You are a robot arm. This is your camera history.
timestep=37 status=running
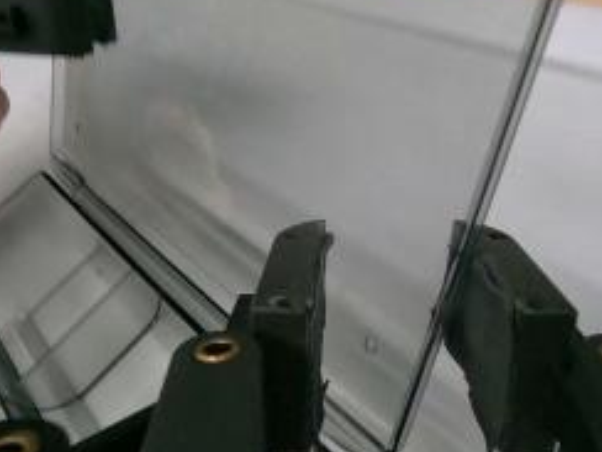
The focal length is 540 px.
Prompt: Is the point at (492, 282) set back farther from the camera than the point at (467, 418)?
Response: no

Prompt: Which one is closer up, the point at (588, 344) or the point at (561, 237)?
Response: Should be the point at (588, 344).

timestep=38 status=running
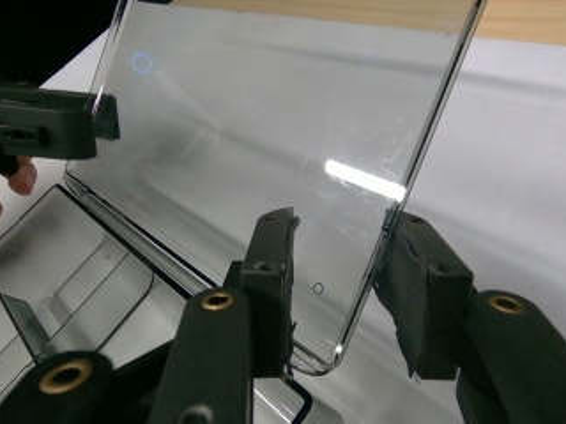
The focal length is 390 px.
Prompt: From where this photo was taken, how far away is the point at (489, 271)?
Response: It's about 13.6 cm away.

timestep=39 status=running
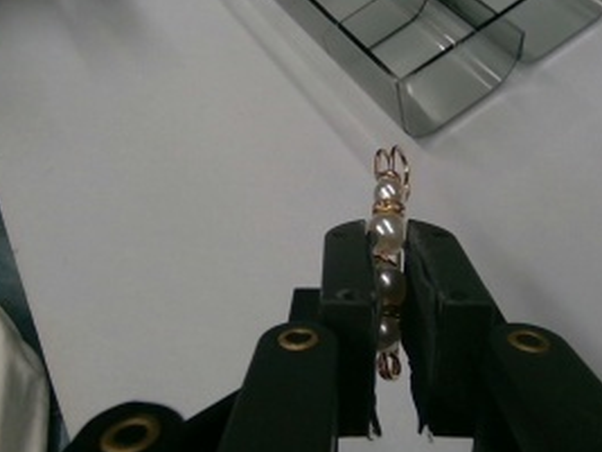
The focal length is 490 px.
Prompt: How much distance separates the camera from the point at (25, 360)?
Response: Around 33.5 cm.

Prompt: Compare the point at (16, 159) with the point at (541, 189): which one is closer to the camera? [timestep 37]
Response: The point at (541, 189).

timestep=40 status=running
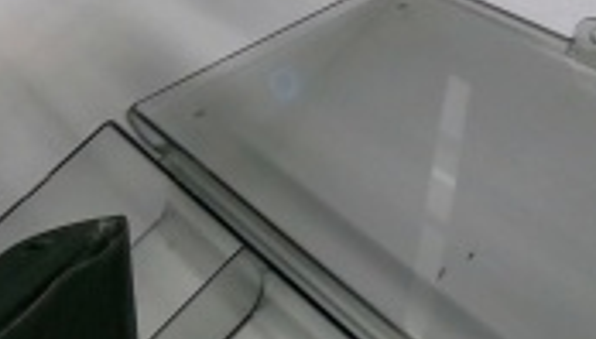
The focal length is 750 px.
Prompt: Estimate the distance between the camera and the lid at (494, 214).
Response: 22.1 cm from the camera.

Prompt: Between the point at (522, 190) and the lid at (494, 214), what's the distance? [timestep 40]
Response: It comes to 1.1 cm.

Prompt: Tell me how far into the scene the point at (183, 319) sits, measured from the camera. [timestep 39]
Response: The point at (183, 319) sits about 20.8 cm away.

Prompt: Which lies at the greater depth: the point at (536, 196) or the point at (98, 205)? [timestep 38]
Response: My answer is the point at (98, 205).

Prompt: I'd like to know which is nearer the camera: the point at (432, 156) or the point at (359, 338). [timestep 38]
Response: The closer one is the point at (359, 338).

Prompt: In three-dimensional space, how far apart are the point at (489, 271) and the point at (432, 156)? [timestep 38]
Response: ~6.2 cm

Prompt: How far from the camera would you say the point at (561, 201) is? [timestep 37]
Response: I'd say 17.1 cm.

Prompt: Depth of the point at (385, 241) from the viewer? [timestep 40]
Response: 23.2 cm, roughly.

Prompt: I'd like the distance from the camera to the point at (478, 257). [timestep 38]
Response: Roughly 14.1 cm from the viewpoint.

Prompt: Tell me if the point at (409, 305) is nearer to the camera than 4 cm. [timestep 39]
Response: no

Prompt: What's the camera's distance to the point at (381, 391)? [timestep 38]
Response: Estimated at 12.9 cm.

